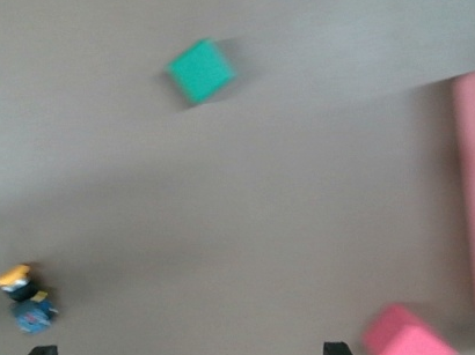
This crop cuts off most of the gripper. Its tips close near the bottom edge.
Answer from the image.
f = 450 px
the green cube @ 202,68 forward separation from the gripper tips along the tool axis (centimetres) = 30.4
